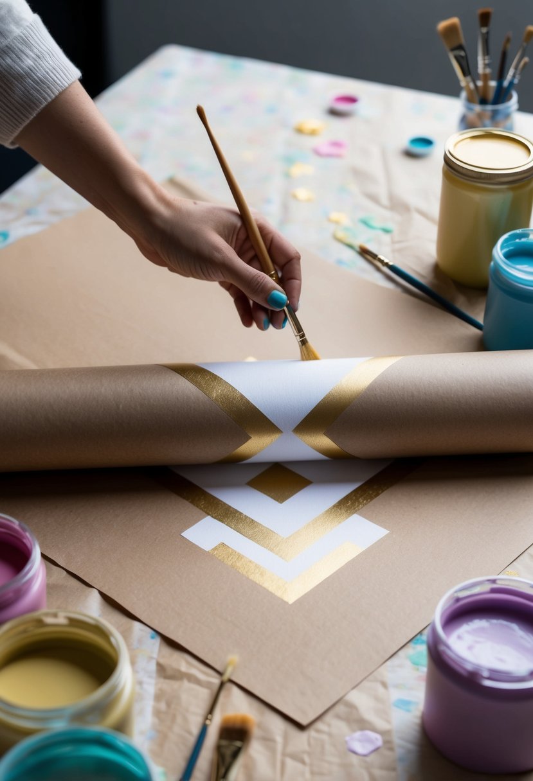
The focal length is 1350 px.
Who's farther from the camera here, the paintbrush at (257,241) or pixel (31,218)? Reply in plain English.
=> Pixel (31,218) is further.
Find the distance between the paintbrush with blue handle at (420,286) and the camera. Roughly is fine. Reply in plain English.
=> That's 109 centimetres.
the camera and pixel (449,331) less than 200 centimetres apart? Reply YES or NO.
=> YES
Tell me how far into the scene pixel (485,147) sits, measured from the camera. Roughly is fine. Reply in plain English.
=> Maybe 108 centimetres.
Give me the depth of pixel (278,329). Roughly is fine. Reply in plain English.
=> I'd say 104 centimetres.
